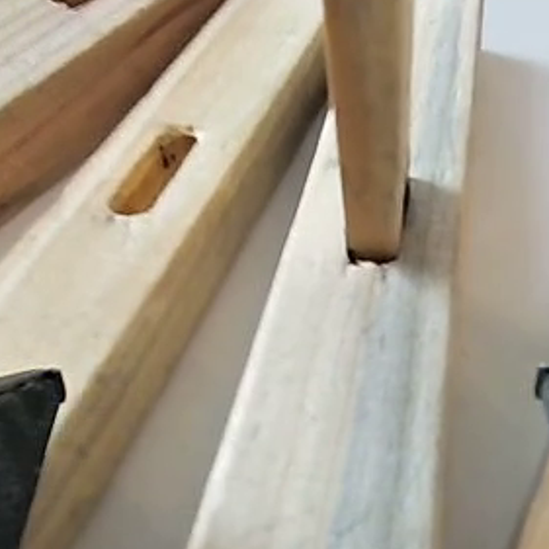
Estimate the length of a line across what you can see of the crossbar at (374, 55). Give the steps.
Real size ≈ 1.1 cm
Edge pixels: (325, 55), (411, 55)
Size in the image = 411 − 325 = 86 px
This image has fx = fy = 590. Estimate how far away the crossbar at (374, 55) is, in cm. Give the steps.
Distance from the camera = focal length × real size / size in the image = 590 × 1.1 / 86 = 7.5 cm
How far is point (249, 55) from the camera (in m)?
0.157
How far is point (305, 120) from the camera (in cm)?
16.5
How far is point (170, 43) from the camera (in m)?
0.174
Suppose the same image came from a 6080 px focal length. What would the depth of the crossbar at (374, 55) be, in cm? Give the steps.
Distance from the camera = focal length × real size / size in the image = 6080 × 1.1 / 86 = 77.8 cm
